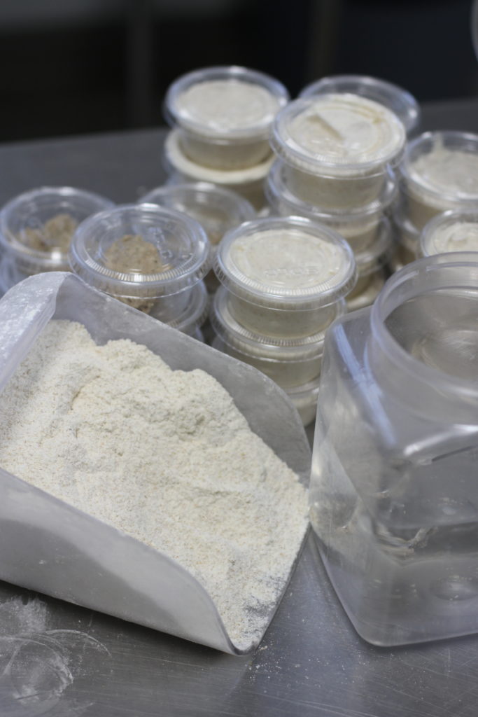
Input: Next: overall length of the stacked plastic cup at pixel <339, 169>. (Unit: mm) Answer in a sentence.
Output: Measured along its longest side, the stacked plastic cup at pixel <339, 169> is about 117 mm.
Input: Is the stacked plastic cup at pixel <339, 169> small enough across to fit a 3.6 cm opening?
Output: No.
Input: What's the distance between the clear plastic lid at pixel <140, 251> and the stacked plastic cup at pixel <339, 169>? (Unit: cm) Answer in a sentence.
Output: A straight line from the clear plastic lid at pixel <140, 251> to the stacked plastic cup at pixel <339, 169> would be 11.4 cm long.
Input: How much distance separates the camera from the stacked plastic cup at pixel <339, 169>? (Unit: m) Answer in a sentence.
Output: In camera coordinates, the stacked plastic cup at pixel <339, 169> has a depth of 0.681 m.
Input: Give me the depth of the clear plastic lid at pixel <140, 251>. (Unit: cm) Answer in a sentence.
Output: Relative to the camera, the clear plastic lid at pixel <140, 251> sits at a depth of 67.3 cm.
